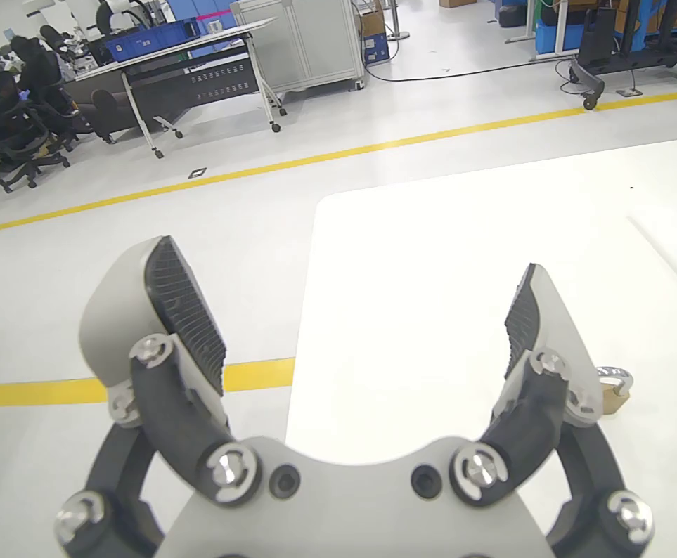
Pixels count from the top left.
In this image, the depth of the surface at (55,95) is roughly 3.64 meters.
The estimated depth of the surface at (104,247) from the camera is 2.14 meters.
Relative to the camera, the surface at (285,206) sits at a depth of 1.95 meters.
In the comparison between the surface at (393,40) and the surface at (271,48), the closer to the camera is the surface at (271,48).
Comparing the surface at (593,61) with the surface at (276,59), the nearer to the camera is the surface at (593,61).
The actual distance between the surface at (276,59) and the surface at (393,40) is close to 1.87 meters.
